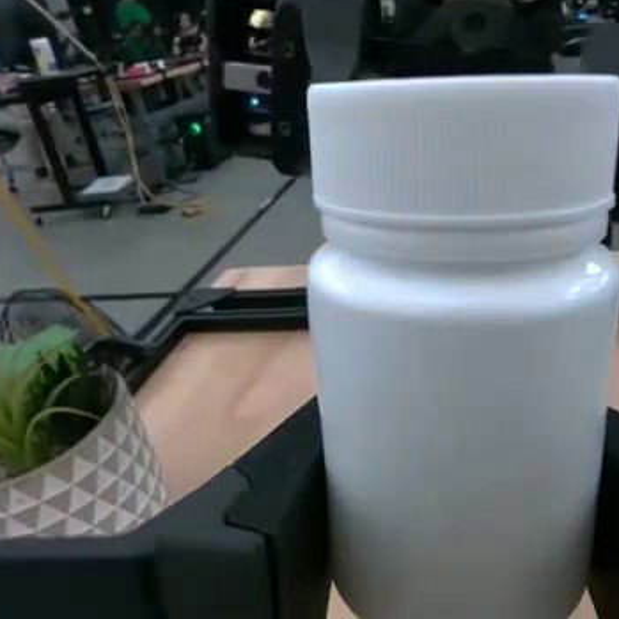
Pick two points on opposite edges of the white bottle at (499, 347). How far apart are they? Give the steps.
Physical size ≈ 3.5 cm
Edge pixels: (314, 347), (612, 347)
Size in pixels = 612 - 314 = 298 px
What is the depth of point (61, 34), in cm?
407.8
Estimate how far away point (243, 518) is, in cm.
6.1
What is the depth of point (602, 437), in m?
0.076
